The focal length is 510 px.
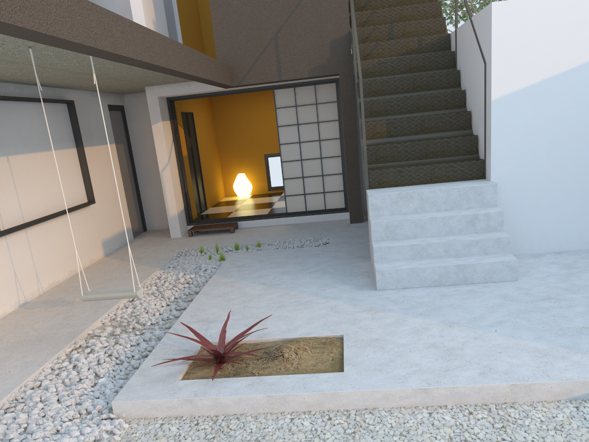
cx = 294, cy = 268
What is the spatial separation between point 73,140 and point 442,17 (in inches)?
187

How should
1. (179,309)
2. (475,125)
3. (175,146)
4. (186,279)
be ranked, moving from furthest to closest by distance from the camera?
1. (175,146)
2. (186,279)
3. (475,125)
4. (179,309)

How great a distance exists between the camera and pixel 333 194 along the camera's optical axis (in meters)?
7.80

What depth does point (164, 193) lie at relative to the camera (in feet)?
24.7

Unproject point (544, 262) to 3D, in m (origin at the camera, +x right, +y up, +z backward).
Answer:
(2.27, 0.06, -4.60)

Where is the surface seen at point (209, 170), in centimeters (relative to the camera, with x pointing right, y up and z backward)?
(-161, 186, -957)

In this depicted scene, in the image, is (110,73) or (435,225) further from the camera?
(110,73)

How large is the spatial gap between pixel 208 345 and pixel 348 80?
4.52 meters

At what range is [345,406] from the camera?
282 centimetres

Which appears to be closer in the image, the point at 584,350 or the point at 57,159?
the point at 584,350

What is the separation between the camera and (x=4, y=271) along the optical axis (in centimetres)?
495

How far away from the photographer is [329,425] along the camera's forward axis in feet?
8.86

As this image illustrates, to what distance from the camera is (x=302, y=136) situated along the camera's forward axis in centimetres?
759

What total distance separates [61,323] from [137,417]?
6.53 feet

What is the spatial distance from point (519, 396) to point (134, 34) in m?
3.40

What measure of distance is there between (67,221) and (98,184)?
1.03 meters

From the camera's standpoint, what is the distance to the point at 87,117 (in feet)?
22.2

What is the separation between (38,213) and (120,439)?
3.65 meters

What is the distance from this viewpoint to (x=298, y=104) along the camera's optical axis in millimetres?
7466

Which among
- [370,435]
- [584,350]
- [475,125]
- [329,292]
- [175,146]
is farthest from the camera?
[175,146]

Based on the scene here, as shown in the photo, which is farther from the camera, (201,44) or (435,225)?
(201,44)

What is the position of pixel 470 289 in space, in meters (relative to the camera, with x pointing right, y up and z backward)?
(1.43, -0.17, -4.12)

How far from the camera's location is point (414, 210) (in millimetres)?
4708
